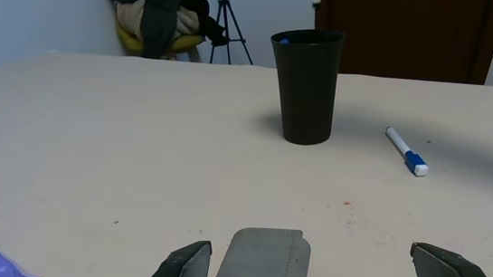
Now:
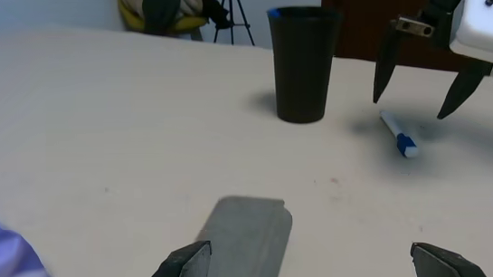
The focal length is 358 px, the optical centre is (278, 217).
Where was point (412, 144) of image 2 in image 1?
[421, 161]
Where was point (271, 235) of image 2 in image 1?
[292, 268]
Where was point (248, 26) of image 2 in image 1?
[243, 41]
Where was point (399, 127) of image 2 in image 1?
[406, 144]
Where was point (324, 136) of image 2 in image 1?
[332, 156]
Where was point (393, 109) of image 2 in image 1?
[399, 125]
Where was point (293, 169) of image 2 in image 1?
[305, 193]
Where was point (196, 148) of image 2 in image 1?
[206, 176]
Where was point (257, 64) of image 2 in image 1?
[259, 84]
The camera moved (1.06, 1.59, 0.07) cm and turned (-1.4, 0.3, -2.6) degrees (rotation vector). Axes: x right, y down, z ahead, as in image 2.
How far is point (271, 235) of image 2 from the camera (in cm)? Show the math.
Same point in image 1: (292, 268)
Lens distortion: small
Corrected for the turn = (292, 268) rotated by (1.4, -0.3, 2.6) degrees = (288, 260)
Shift in y = 260 - 235 = 25 px
Pixels from centre = 260 - 217 = 43 px
Depth = (focal length · move down - pixels from centre · move ahead) / shift = (358 · 1.59 - 43 · 0.07) / 25 = (569.22 - 3.01) / 25 = 566.21 / 25 = 22.6 cm
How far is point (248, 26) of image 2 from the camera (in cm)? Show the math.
Same point in image 1: (243, 41)
Lens distortion: small
Corrected for the turn = (243, 41) rotated by (1.4, -0.3, 2.6) degrees = (249, 28)
Shift in y = 28 - 26 = 2 px, too small to triangulate
Depth ≈ 219.1 cm
